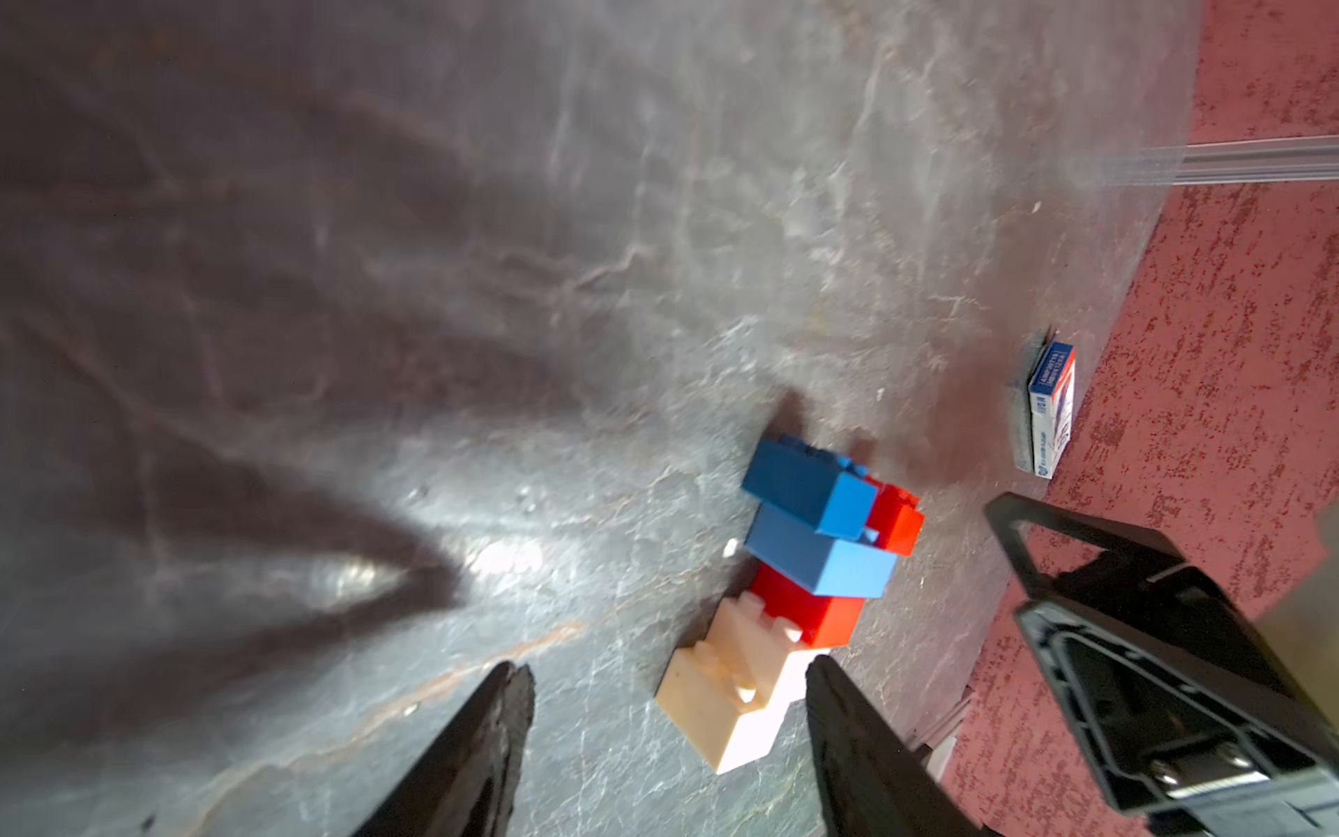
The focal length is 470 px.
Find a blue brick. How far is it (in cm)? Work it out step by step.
Pixel: (834, 568)
Edge pixels: (806, 590), (826, 536)
Size in pixels = √((826 − 806)² + (590 − 536)²) = 58 px
Actual size ≈ 1.8 cm
Depth = focal length × actual size ÷ size in pixels = 470 × 1.8 ÷ 58 = 14.6 cm
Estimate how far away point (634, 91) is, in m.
0.100
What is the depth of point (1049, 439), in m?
0.448
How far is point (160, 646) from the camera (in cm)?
7.4
